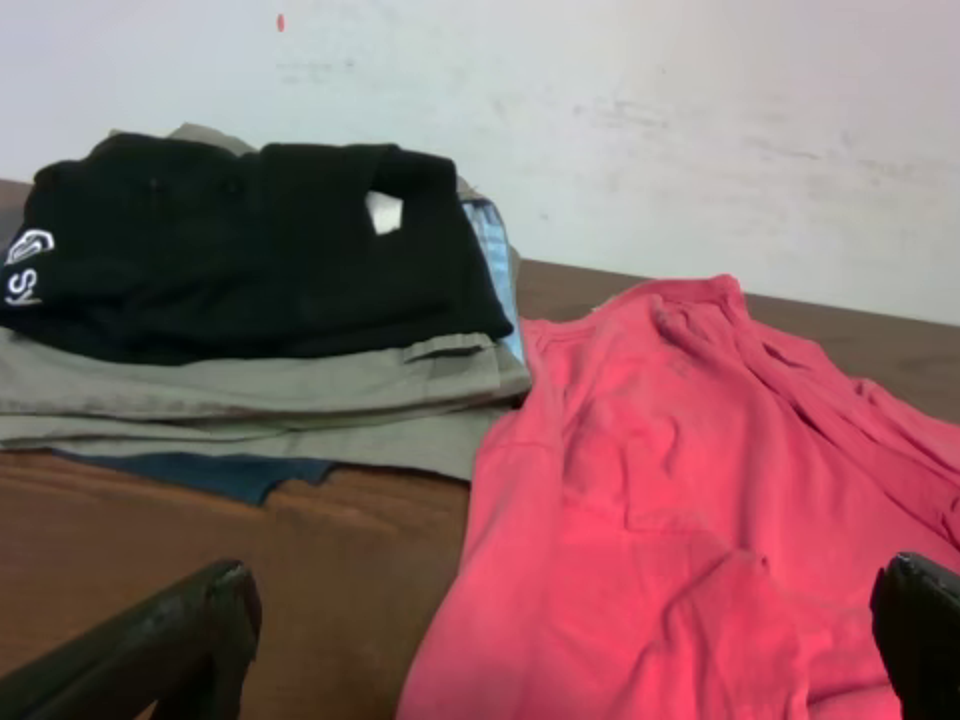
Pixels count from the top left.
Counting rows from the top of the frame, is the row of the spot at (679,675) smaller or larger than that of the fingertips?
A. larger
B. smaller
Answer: A. larger
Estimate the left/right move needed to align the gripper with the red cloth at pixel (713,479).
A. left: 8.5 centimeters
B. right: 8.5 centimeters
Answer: B. right: 8.5 centimeters
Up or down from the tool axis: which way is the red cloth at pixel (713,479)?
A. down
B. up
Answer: A. down
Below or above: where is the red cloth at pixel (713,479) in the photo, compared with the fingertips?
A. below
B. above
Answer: B. above
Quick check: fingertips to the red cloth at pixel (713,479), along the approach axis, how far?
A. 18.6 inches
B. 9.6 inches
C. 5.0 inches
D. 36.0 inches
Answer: B. 9.6 inches
